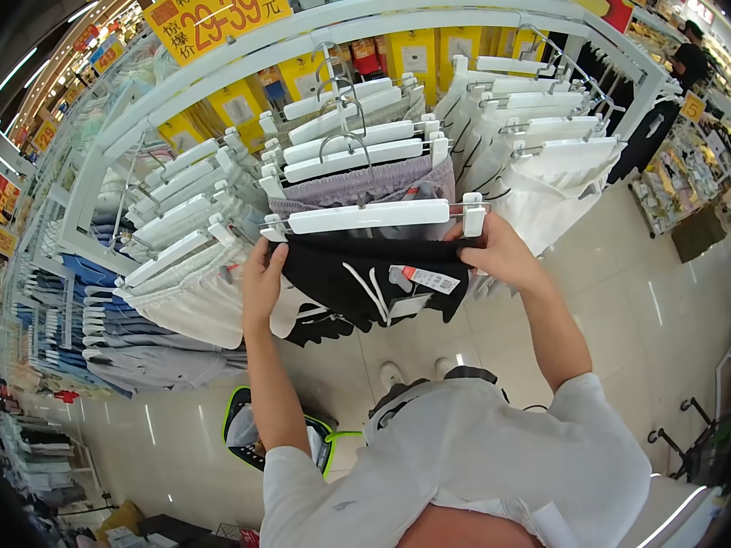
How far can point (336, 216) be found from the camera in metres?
0.326

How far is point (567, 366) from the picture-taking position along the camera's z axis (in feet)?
1.068

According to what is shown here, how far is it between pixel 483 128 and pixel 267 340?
0.501m

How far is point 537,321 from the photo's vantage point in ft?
1.067

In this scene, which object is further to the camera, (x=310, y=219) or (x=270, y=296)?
(x=270, y=296)

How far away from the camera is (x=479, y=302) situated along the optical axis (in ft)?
4.296

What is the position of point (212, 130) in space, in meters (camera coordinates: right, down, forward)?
(-0.405, -0.371, 0.587)

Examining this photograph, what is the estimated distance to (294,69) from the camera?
1.429 feet

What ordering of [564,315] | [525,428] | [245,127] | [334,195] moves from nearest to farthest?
[525,428] < [564,315] < [334,195] < [245,127]

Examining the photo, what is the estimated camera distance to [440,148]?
36.3cm

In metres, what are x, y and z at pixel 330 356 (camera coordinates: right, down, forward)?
(-0.196, 0.456, 1.500)

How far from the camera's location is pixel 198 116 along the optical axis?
0.514 m

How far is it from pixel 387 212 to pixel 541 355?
1.005 ft

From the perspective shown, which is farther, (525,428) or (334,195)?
(334,195)

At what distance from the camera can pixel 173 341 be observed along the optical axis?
2.191 ft

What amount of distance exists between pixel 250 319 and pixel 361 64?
71.53 inches

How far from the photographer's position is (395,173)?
40.8 centimetres

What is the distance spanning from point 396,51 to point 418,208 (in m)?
0.435

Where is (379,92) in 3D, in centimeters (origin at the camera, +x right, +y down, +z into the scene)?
(2.1, -29.4, 38.8)

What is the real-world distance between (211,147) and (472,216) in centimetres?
47.8

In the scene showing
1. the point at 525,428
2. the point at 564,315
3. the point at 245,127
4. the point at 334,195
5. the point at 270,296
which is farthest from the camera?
the point at 245,127

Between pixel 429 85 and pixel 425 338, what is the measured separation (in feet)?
4.066
